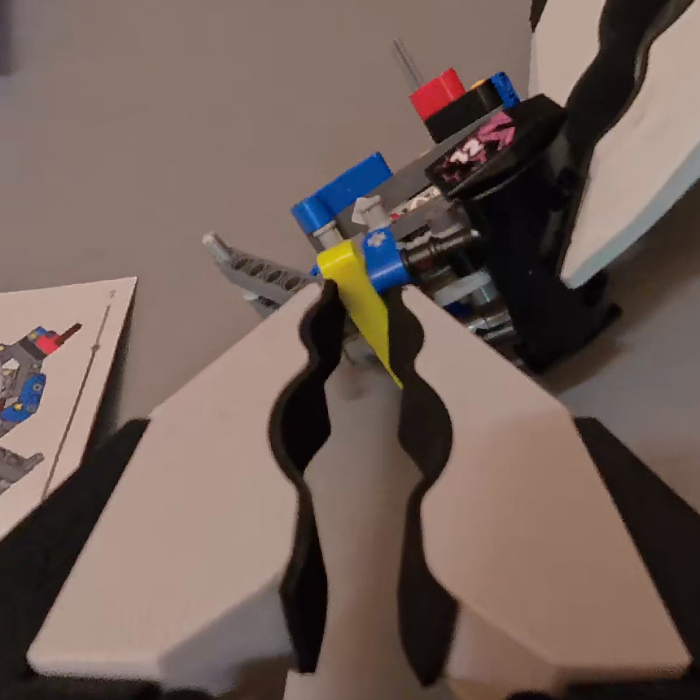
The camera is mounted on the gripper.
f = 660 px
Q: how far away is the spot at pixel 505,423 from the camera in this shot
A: Roughly 94 millimeters from the viewpoint.
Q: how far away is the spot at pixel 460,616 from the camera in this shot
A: Roughly 68 millimeters from the viewpoint.
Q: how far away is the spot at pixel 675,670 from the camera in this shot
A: Roughly 63 millimeters from the viewpoint.
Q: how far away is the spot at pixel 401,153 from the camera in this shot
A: Roughly 265 millimeters from the viewpoint.
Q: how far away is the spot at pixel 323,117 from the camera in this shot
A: Roughly 284 millimeters from the viewpoint.
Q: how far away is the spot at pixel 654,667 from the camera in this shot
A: Roughly 63 millimeters from the viewpoint.
